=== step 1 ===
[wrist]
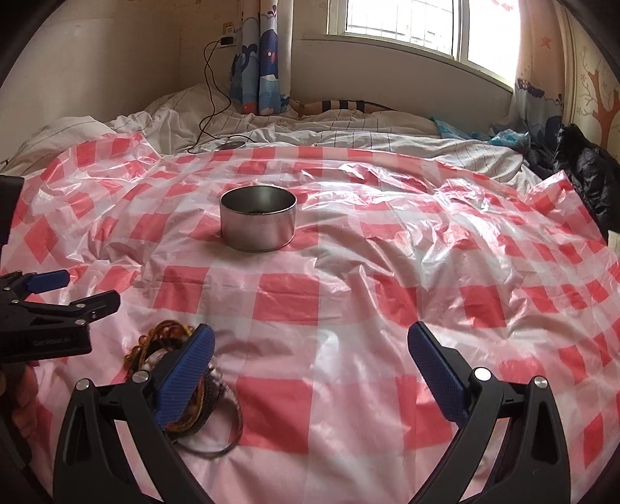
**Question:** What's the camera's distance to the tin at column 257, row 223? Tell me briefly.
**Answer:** Maybe 260 mm.

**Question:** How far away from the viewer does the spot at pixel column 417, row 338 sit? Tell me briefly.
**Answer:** 97 mm or so.

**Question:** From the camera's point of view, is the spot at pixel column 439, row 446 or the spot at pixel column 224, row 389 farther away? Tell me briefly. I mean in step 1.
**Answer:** Probably the spot at pixel column 224, row 389.

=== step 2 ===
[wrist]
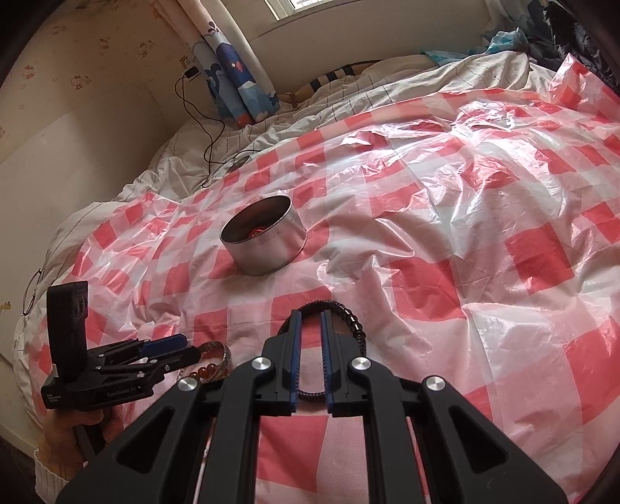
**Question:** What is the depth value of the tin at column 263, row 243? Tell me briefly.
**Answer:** 248 mm or so.

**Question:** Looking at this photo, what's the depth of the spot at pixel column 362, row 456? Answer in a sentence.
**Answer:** The camera is 94 mm from the spot at pixel column 362, row 456.

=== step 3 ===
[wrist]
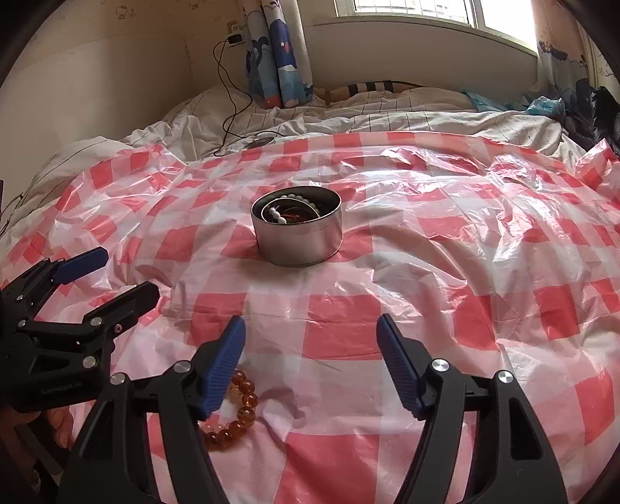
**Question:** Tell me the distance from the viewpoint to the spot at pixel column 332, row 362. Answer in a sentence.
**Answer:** Its depth is about 154 mm.

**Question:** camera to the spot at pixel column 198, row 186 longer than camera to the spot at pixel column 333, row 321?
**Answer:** Yes.

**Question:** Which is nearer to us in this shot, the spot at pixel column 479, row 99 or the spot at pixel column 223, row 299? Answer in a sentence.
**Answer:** The closer one is the spot at pixel column 223, row 299.

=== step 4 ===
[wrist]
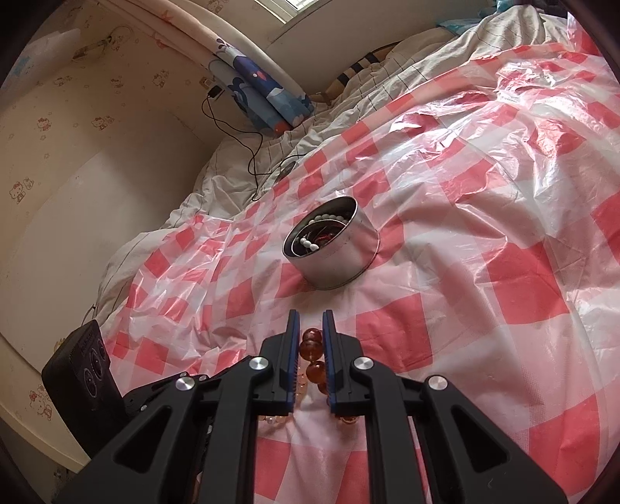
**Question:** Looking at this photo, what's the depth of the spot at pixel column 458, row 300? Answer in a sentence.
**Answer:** The depth is 131 mm.

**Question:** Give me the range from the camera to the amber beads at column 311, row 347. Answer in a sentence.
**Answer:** The depth is 110 mm.

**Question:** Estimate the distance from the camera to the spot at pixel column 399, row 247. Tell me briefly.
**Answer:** Looks like 207 mm.

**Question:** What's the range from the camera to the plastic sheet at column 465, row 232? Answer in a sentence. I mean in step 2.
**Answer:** The camera is 172 mm from the plastic sheet at column 465, row 232.

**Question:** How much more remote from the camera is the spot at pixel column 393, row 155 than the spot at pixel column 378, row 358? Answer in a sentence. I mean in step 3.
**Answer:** It's 234 mm farther away.

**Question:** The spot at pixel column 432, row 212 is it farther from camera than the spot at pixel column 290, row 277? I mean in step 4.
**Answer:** No.

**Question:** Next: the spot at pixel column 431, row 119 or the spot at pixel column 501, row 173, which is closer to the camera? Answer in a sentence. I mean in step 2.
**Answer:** The spot at pixel column 501, row 173 is in front.

